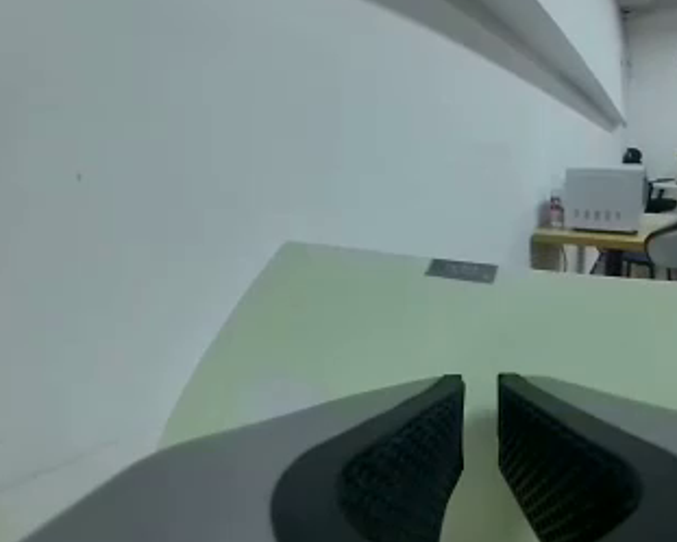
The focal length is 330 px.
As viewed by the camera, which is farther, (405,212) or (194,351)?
(405,212)

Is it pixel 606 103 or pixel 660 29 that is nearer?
pixel 606 103

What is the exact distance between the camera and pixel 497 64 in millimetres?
793

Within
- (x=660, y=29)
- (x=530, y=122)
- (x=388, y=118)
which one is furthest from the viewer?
(x=660, y=29)

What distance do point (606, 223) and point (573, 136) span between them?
906 mm

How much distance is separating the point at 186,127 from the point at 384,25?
40.2 centimetres

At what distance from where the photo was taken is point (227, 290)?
468 mm

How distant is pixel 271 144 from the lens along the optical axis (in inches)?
18.17

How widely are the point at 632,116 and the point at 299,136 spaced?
495.5cm

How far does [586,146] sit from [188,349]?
7.992 feet

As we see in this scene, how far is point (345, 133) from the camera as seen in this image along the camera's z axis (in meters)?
0.53

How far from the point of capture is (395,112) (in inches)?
22.99

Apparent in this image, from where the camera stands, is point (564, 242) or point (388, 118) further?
point (564, 242)

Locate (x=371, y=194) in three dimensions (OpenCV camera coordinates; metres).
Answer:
(0.054, -0.135, 0.590)

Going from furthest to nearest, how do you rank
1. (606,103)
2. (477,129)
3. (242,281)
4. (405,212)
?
(606,103)
(477,129)
(405,212)
(242,281)

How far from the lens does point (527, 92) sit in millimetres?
959

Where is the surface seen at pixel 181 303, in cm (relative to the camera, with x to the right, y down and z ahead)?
(-19.4, 4.3, 43.4)

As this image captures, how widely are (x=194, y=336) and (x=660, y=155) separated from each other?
5045mm

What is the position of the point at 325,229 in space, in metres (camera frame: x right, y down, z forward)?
(-0.022, -0.065, 0.547)

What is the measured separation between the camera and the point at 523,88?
0.93 meters

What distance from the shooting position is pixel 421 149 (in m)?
0.65

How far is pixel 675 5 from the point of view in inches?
74.67

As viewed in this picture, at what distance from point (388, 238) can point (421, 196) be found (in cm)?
12.7
